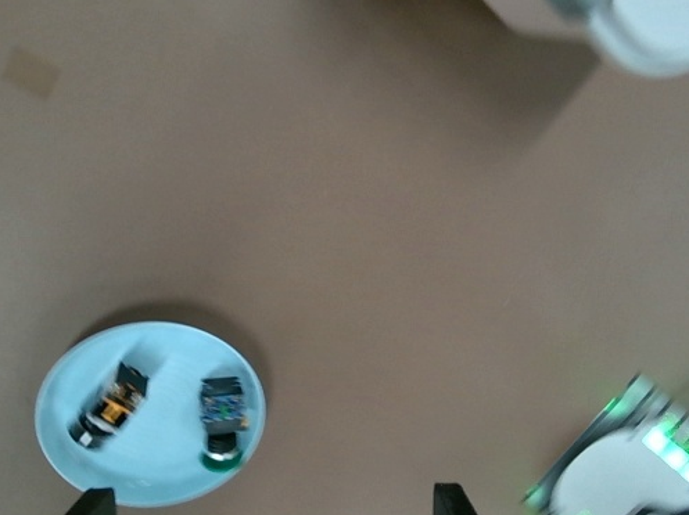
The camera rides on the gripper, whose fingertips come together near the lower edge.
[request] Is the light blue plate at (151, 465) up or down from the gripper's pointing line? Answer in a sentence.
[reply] In the tool frame, pointing straight at the light blue plate at (151, 465) requires the gripper to move down.
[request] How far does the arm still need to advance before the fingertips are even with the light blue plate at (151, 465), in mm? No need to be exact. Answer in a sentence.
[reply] Moving straight along its axis, the tool tip reaches the level of the light blue plate at (151, 465) after 318mm.
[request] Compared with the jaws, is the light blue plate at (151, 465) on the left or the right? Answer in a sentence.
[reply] Aligning the TCP with the light blue plate at (151, 465) requires a shift to the left.
